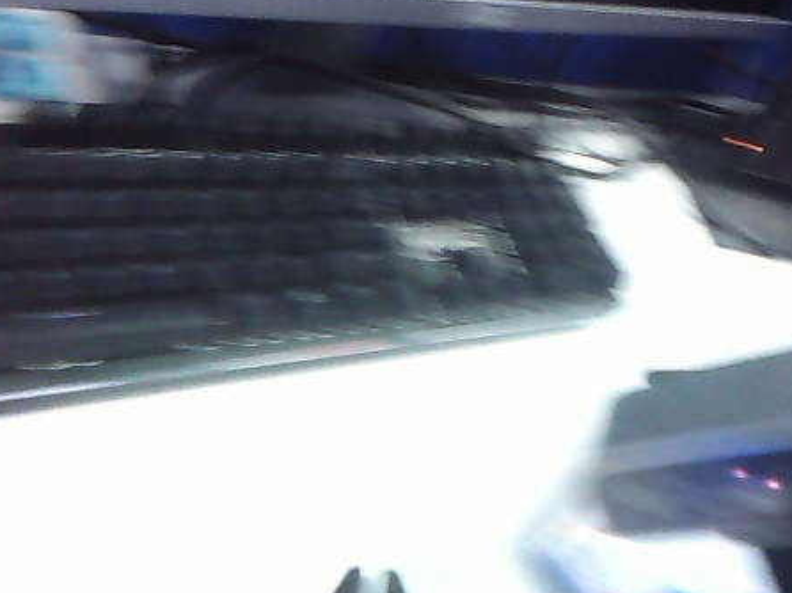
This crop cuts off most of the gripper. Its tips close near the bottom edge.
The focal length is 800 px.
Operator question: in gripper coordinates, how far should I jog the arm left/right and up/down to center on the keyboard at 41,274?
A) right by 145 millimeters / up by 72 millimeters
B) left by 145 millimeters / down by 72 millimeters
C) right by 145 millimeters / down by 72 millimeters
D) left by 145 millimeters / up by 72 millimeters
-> B
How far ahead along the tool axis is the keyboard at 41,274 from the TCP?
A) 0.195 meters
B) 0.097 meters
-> A
